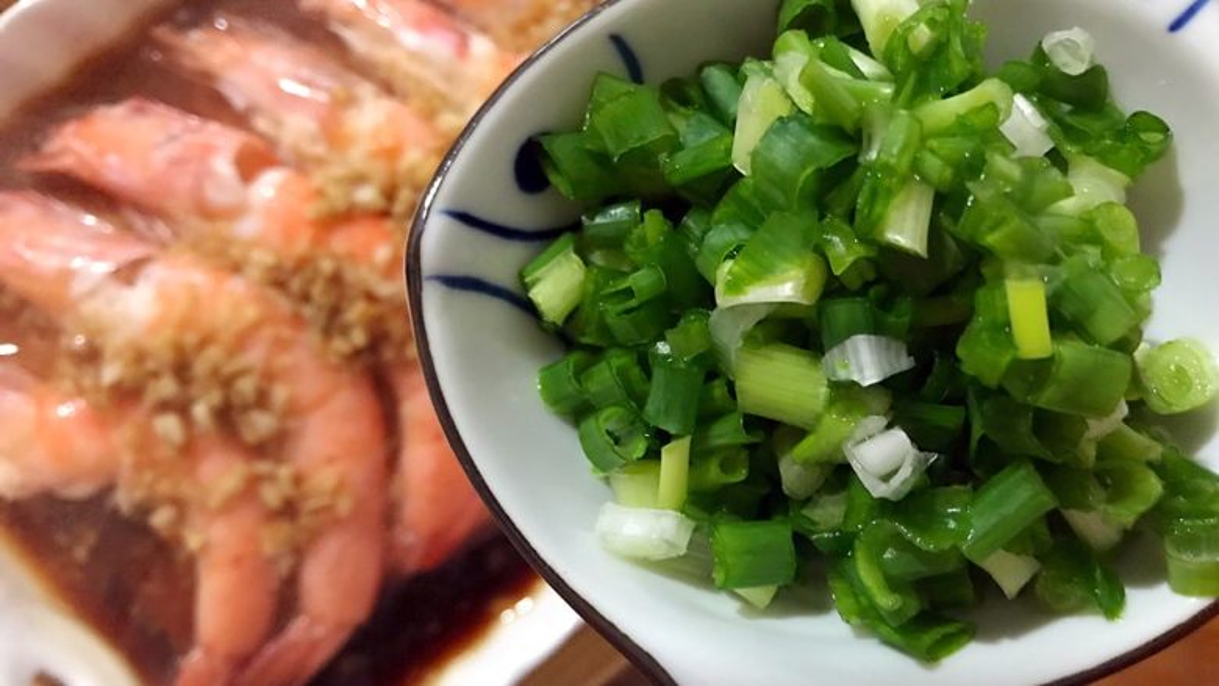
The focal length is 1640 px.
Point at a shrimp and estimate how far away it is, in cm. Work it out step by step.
Position in the image: (364, 327)
Edges: (135, 102), (486, 519)
Apparent size = √((486 - 135)² + (519 - 102)²) = 545 px
Physical size ≈ 10.5 cm
Distance = focal length × physical size / apparent size = 1640 × 10.5 / 545 = 31.6 cm
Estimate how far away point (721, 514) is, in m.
0.258
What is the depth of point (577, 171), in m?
0.265
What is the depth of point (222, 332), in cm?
30.8
